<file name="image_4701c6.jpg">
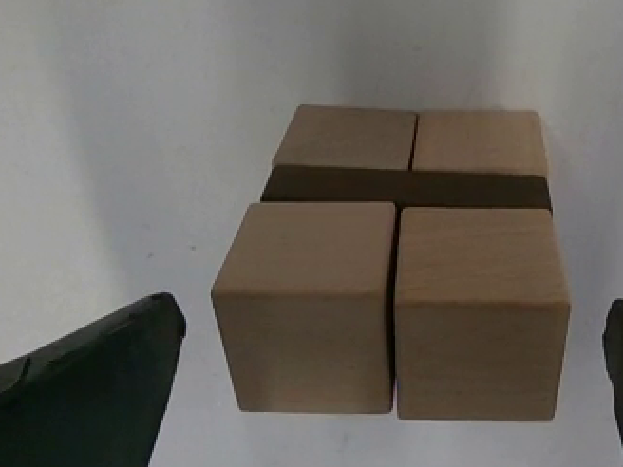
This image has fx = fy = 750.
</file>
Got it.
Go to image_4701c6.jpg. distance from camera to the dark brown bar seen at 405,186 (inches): 6.1
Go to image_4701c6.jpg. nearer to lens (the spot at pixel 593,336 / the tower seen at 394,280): tower seen at 394,280
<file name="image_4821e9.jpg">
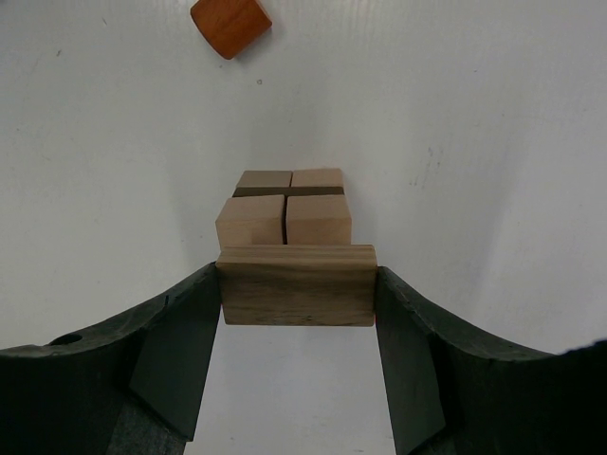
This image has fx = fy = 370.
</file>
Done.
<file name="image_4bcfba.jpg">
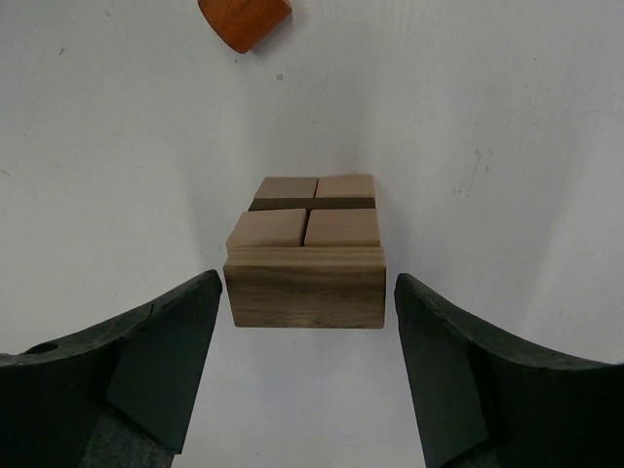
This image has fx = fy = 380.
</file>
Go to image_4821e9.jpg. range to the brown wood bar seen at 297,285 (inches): 5.5
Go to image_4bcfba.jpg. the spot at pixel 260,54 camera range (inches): 7.3
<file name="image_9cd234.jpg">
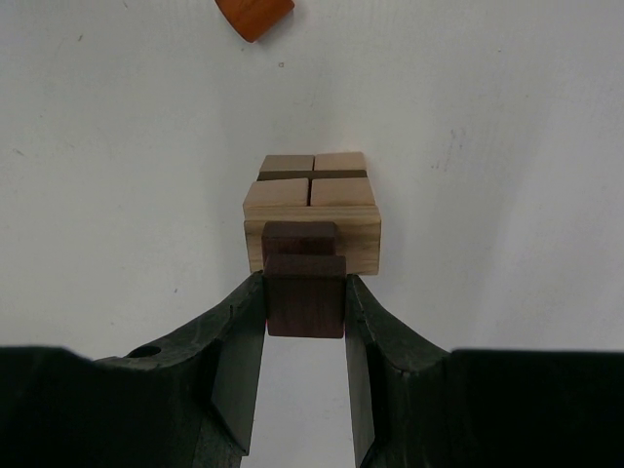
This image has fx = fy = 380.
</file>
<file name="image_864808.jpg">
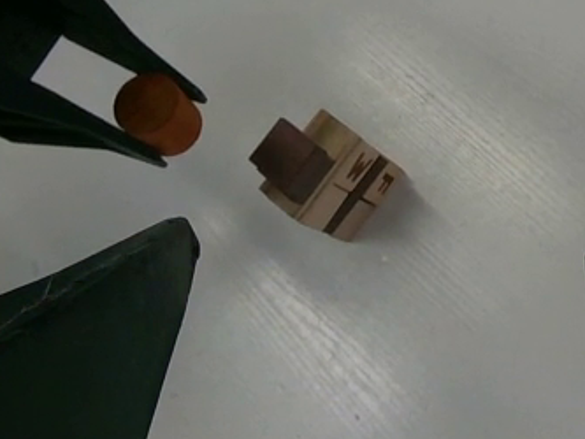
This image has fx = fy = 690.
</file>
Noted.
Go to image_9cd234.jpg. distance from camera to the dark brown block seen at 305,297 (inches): 5.5
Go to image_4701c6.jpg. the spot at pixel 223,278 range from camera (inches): 5.3
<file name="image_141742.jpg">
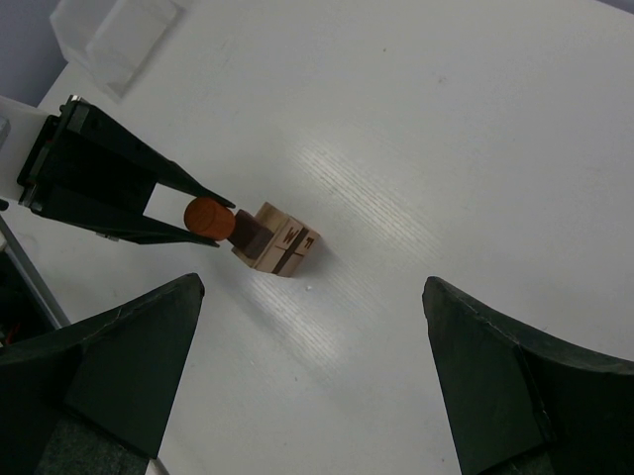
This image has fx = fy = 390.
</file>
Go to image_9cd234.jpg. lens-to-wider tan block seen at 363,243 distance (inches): 6.7
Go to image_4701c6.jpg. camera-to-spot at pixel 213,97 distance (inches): 7.7
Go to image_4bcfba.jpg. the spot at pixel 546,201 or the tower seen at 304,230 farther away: spot at pixel 546,201
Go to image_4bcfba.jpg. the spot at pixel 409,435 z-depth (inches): 12.5
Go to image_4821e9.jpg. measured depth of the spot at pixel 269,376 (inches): 12.5
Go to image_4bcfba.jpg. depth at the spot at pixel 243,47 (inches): 6.6
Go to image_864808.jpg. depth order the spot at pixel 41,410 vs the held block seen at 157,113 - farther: held block seen at 157,113
